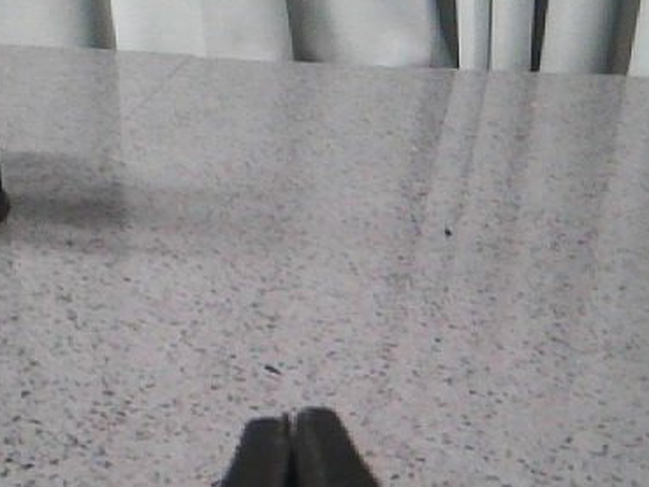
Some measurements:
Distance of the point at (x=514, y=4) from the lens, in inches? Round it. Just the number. 23
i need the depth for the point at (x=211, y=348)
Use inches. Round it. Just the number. 11
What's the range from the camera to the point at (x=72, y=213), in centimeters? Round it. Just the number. 37
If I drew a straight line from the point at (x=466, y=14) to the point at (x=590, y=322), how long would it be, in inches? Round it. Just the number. 14
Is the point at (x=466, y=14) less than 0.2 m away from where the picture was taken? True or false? false
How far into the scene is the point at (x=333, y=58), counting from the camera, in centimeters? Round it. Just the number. 64
